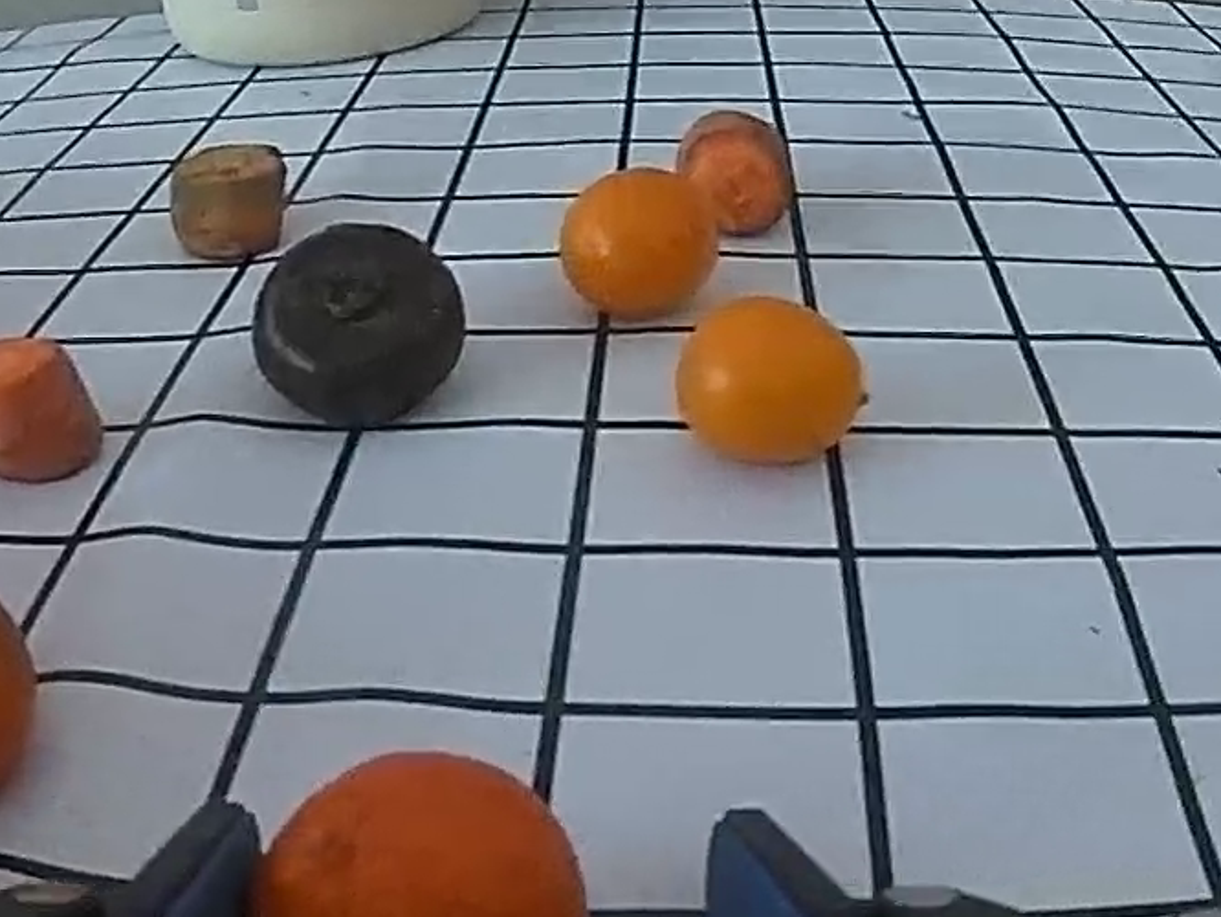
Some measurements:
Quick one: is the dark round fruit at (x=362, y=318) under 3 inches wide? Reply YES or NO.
YES
